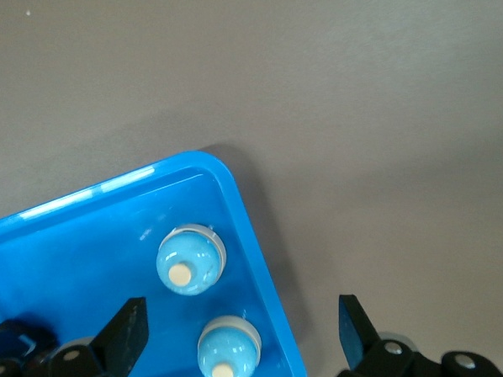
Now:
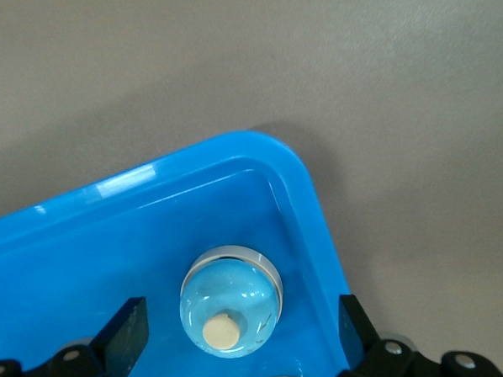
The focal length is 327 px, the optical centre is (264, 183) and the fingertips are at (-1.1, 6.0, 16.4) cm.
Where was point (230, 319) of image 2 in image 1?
[185, 266]
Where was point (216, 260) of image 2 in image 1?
[181, 232]
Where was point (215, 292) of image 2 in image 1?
[178, 251]
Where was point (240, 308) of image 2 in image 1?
[193, 260]
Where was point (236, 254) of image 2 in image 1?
[194, 229]
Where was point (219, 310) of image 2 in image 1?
[180, 262]
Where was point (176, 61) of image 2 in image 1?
[156, 105]
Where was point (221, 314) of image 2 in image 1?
[180, 263]
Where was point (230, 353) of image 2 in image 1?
[189, 292]
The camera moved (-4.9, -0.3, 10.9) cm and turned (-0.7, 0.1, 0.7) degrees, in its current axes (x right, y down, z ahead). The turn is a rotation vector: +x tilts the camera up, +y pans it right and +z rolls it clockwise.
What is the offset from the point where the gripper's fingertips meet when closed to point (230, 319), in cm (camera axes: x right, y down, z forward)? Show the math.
Same point in image 1: (185, 266)
Lens distortion: small
With the camera's turn undone = (185, 266) rotated by (0.7, -0.1, -0.7) degrees = (186, 263)
Disparity in y = 263 - 319 = -56 px
Pixels from centre = 263 - 183 = 80 px
Depth = (focal length · move down - pixels from centre · move ahead) / disparity = (327 · (-0.3) - 80 · 10.9) / (-56) = (-98.1 - 872) / (-56) = -970.1 / (-56) = 17.3 cm
Right of the camera = (x - centre x) · depth / focal length = (230 - 264) · 17.3 / 327 = -1.8 cm
Down from the camera = (y - centre y) · depth / focal length = (319 - 183) · 17.3 / 327 = 7.2 cm
Offset = (right, down, depth) - fingertips = (-1.8, 7.2, 17.3) - (-1.1, 6.0, 16.4) = (-0.7, 1.2, 0.9) cm
Between the fingers? maybe
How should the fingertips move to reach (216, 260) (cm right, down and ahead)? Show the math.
Same point in image 1: (181, 232)
Lens distortion: small
With the camera's turn undone = (181, 232) rotated by (0.7, -0.1, -0.7) degrees = (181, 229)
Disparity in x = 181 - 216 = -35 px
Pixels from centre = 181 - 264 = -83 px
Depth = (focal length · move right - pixels from centre · move ahead) / disparity = (327 · (-4.9) - (-83) · 10.9) / (-35) = (-1602.3 - (-904.7)) / (-35) = -697.6 / (-35) = 19.9 cm
Right of the camera = (x - centre x) · depth / focal length = (216 - 264) · 19.9 / 327 = -2.9 cm
Down from the camera = (y - centre y) · depth / focal length = (260 - 183) · 19.9 / 327 = 4.7 cm
Offset = (right, down, depth) - fingertips = (-2.9, 4.7, 19.9) - (-1.1, 6.0, 16.4) = (-1.8, -1.3, 3.5) cm
Between the fingers? no
